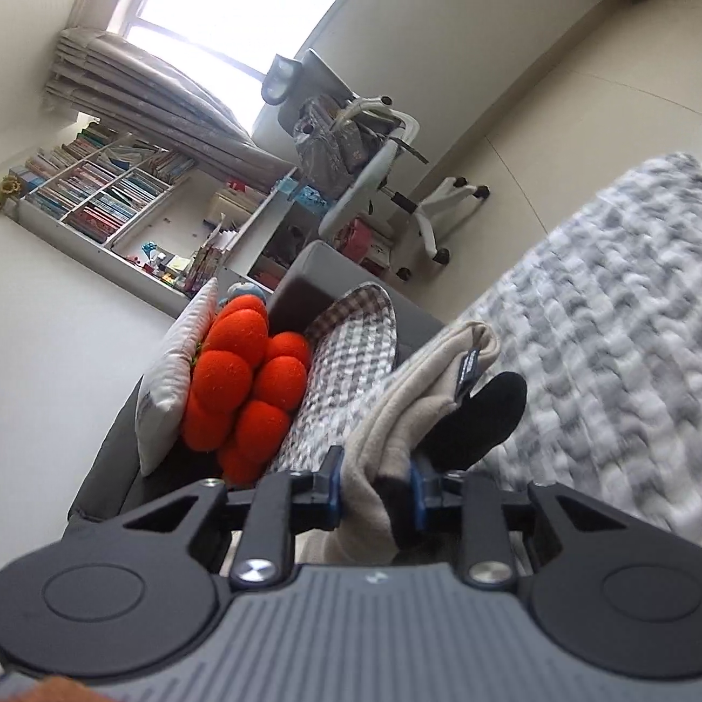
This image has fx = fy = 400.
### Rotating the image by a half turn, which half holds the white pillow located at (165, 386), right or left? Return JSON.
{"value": "right"}

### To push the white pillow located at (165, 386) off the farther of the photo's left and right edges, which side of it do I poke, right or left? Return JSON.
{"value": "left"}

